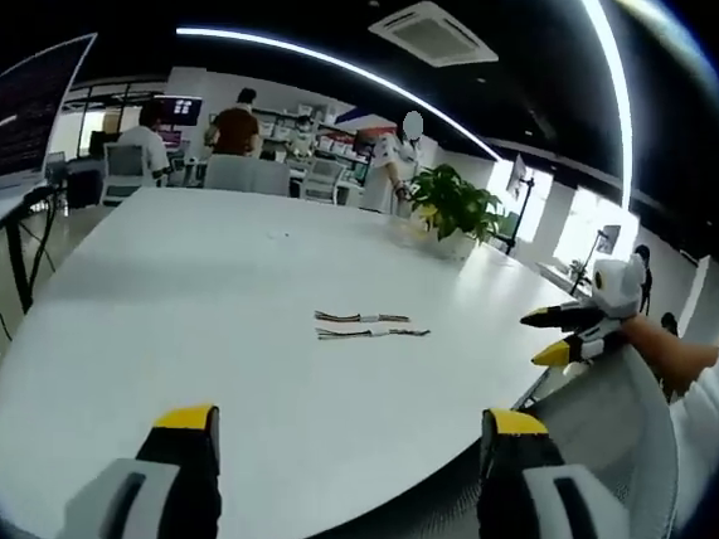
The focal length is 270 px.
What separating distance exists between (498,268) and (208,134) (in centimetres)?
264.2

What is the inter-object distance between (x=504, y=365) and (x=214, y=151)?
266.7cm

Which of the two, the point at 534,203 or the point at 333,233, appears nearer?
the point at 333,233

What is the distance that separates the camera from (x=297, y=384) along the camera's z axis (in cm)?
24.2

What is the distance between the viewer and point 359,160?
512.2cm

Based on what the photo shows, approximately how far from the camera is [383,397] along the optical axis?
259mm

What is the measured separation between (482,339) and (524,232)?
5.747 meters

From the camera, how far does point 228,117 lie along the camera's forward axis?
77.86 inches

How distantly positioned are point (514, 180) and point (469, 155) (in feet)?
16.059

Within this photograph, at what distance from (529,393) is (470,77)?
171.71 inches

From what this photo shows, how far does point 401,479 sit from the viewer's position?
0.553 feet

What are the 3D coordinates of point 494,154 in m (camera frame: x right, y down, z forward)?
(3.190, -2.788, 5.323)

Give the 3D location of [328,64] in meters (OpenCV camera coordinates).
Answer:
(-0.560, -3.892, 3.908)

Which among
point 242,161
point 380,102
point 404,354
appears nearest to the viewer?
point 404,354

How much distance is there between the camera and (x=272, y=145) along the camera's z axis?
4795 mm

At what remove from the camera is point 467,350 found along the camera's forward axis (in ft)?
1.297

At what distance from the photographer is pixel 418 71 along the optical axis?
132.88 inches

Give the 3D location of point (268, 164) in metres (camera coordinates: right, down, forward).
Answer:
(-0.461, -0.548, 1.242)

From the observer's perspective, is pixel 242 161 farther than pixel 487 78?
No

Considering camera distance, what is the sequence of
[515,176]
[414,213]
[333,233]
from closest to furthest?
[333,233] → [414,213] → [515,176]

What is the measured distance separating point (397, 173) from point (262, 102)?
452.4 cm

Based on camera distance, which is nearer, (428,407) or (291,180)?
(428,407)

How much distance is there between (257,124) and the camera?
2.162 metres
